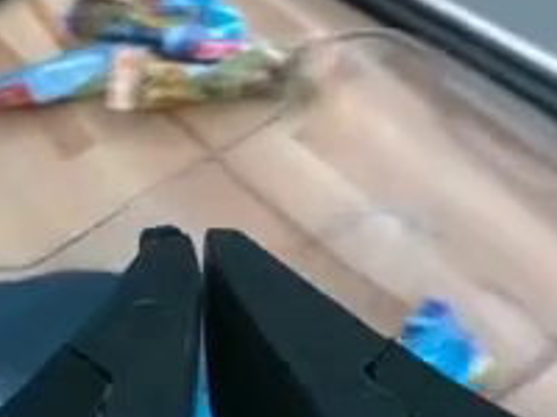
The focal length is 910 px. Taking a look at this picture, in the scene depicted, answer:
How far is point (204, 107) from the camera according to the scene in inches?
22.07

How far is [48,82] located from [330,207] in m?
0.21

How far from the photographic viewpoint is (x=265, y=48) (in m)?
0.55

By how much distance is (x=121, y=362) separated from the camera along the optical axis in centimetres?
7.1

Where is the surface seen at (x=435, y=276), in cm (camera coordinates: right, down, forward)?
(7.2, 3.1, 45.4)

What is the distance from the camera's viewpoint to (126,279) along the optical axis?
3.48 inches

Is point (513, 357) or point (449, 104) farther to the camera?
point (449, 104)

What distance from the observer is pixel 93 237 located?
0.51 metres

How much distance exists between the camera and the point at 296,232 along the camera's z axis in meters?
0.49

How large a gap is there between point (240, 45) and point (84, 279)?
0.582ft

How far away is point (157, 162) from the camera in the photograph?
1.769 feet

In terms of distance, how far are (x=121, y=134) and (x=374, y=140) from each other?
0.513 feet

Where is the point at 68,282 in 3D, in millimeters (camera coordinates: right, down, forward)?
(-114, 39, 481)

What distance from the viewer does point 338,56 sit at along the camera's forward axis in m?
0.55

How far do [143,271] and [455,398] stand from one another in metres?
0.04

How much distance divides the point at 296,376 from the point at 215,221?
0.43 metres

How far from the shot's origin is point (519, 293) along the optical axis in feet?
1.45

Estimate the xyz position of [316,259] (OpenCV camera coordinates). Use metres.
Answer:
(0.016, 0.025, 0.473)
